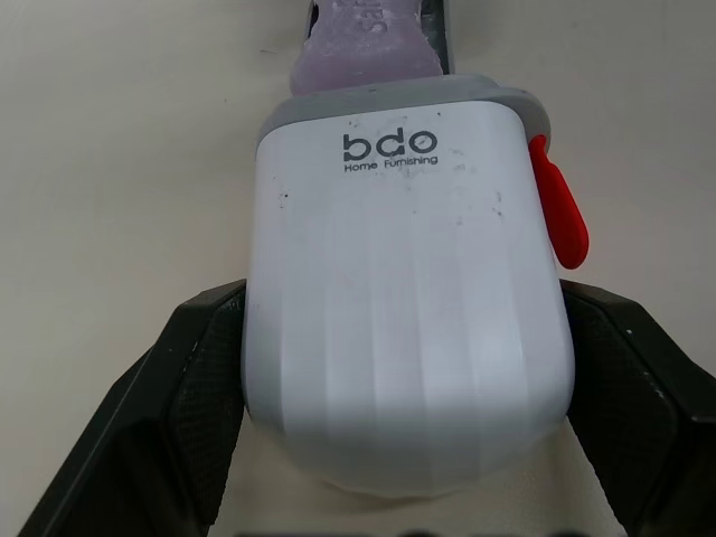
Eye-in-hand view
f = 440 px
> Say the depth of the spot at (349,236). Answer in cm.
About 7.9 centimetres
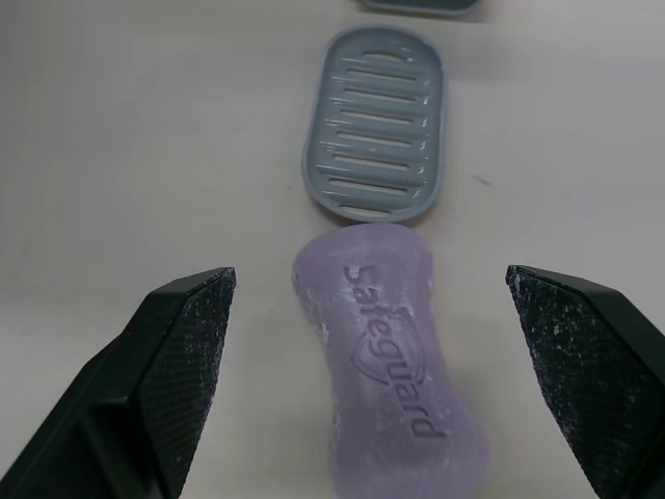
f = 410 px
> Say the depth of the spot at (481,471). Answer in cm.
About 11.1 centimetres
